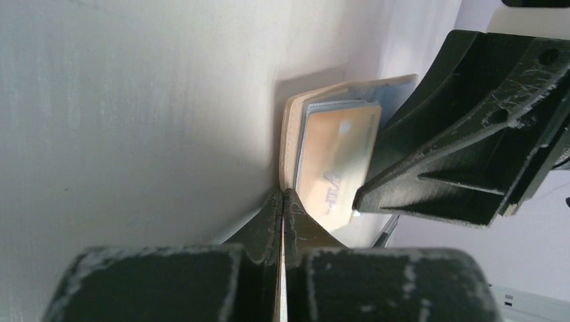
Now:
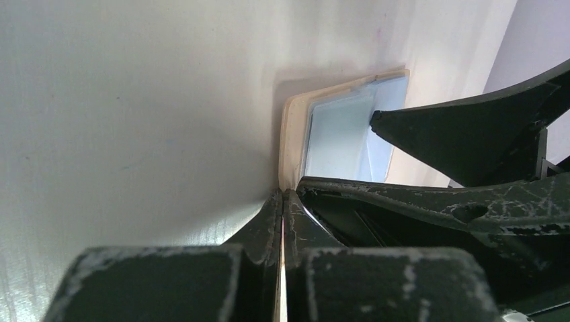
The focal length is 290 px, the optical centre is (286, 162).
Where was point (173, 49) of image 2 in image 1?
[134, 122]
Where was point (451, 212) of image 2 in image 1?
moved
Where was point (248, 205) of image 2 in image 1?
hidden
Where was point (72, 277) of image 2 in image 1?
on the gripper
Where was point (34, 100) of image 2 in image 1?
out of view
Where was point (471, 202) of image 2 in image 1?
moved
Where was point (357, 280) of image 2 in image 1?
on the gripper
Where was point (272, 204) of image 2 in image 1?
on the gripper
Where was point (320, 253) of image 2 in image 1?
on the gripper
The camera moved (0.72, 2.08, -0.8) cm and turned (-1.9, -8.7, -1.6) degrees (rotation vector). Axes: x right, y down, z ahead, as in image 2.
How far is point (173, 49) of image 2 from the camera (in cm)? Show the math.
Match in image 1: (134, 122)
Lens distortion: small
Corrected for the turn = (134, 122) rotated by (1.9, 8.7, 1.6) degrees = (187, 112)
Disparity in y = 112 - 49 = 63 px
Pixels from centre = 112 - 162 = -50 px
Depth = (focal length × move down - pixels from centre × move ahead) / disparity = (290 × 2.08 - (-50) × (-0.8)) / 63 = (603.2 - 40) / 63 = 563.2 / 63 = 8.9 cm
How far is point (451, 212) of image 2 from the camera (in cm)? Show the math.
Match in image 1: it moved, so can't triangulate
Depth ≈ 8.9 cm
